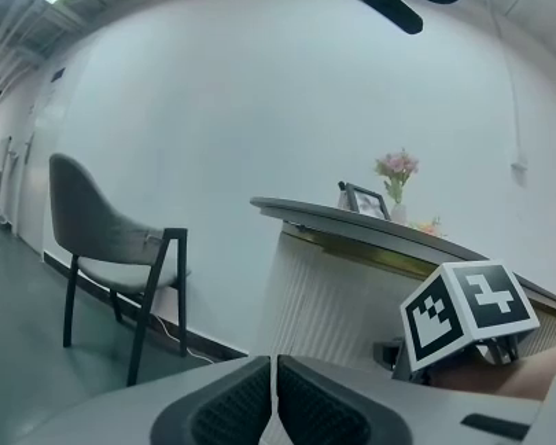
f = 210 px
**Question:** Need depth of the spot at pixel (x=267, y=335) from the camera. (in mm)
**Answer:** ~393 mm

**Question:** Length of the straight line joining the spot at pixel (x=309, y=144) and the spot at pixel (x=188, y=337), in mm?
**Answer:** ~1104 mm

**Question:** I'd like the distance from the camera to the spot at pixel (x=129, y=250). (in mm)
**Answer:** ~510 mm

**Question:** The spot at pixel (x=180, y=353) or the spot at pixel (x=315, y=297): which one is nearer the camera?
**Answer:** the spot at pixel (x=315, y=297)

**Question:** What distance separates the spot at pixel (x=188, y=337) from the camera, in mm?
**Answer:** ~927 mm

